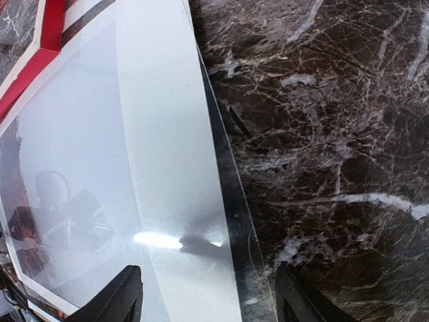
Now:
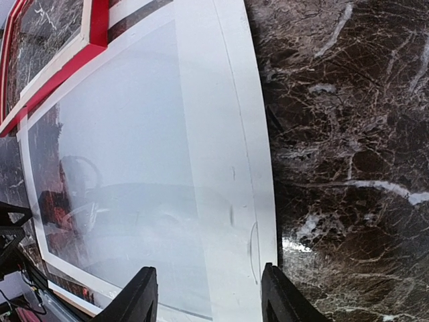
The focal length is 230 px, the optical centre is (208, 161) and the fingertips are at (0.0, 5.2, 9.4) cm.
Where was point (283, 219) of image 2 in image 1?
[257, 244]
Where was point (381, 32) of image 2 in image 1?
[369, 9]
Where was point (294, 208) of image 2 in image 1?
[269, 232]
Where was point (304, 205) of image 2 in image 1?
[282, 228]
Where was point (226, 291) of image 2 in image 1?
out of view
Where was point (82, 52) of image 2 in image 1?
[35, 58]
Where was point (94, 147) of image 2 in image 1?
[50, 163]
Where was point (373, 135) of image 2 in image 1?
[366, 136]
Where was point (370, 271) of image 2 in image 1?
[365, 298]
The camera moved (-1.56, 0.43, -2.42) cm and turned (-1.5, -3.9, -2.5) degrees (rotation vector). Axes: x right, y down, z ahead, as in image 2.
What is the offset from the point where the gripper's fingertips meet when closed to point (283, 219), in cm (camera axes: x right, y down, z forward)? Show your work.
Match in image 1: (257, 244)
Lens distortion: small
Corrected for the turn = (257, 244) rotated by (1.5, 3.9, 2.5) degrees = (269, 241)
Disparity in y = 241 - 219 = 22 px
Pixels from centre = 241 - 161 = 80 px
Depth = (focal length * move down - pixels from centre * move ahead) / disparity = (230 * 0.43 - 80 * (-2.42)) / 22 = (98.9 - (-193.6)) / 22 = 292.5 / 22 = 13.3 cm
Right of the camera ≈ 4.6 cm
Down from the camera ≈ 3.5 cm
Offset = (right, down, depth) - fingertips = (4.6, 3.5, 13.3) - (0.0, 5.2, 9.4) = (4.6, -1.7, 3.9) cm
Would the fingertips close on that exact spot? no
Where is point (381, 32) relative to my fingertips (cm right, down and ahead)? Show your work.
Match in image 1: (369, 9)
Lens distortion: noticeable, but triangulation still works here
Corrected for the turn = (369, 9) rotated by (1.5, 3.9, 2.5) degrees = (404, 0)
Disparity in y = 0 - 32 = -32 px
Pixels from centre = 0 - 161 = -161 px
Depth = (focal length * move down - pixels from centre * move ahead) / disparity = (230 * 0.43 - (-161) * (-2.42)) / (-32) = (98.9 - 389.62) / (-32) = -290.72 / (-32) = 9.1 cm
Right of the camera ≈ 9.9 cm
Down from the camera ≈ -7.4 cm
Offset = (right, down, depth) - fingertips = (9.9, -7.4, 9.1) - (0.0, 5.2, 9.4) = (9.9, -12.6, -0.3) cm
Would the fingertips close on that exact spot? no
